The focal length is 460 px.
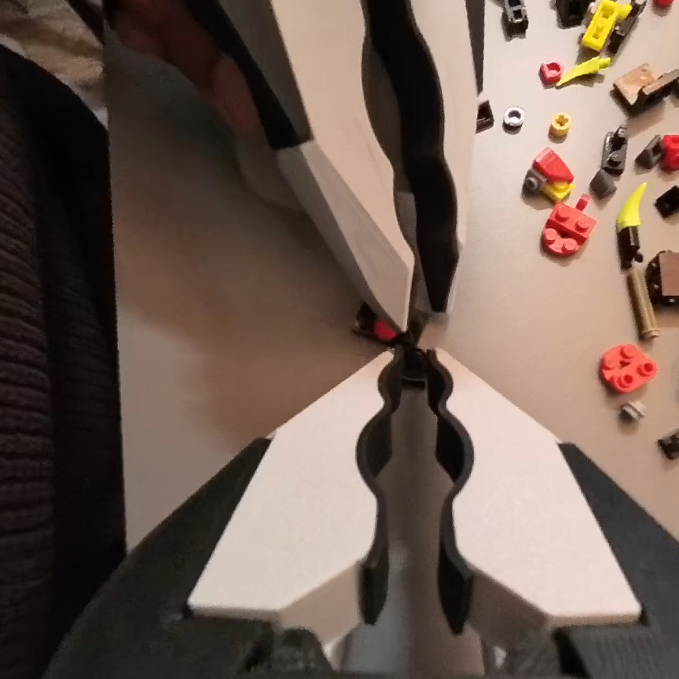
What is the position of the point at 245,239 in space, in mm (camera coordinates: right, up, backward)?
(-33, 35, -193)

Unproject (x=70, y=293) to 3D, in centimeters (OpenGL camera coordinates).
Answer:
(-9.4, 1.3, -19.1)

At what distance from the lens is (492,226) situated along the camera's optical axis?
0.175 m

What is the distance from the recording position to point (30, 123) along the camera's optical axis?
0.708 feet

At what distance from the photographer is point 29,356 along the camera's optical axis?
155 millimetres

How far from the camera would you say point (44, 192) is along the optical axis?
0.200m

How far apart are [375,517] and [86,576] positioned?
14.1 centimetres

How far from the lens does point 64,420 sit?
17.4 cm

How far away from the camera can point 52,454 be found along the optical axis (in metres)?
0.155

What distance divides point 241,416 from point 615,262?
0.149 m

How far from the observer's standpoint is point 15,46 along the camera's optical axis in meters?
1.308

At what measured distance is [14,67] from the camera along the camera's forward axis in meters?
0.240

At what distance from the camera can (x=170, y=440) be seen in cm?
17.6

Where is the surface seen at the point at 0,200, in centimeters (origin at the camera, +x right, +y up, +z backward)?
(-9.8, 3.9, -16.6)

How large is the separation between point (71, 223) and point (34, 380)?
75mm
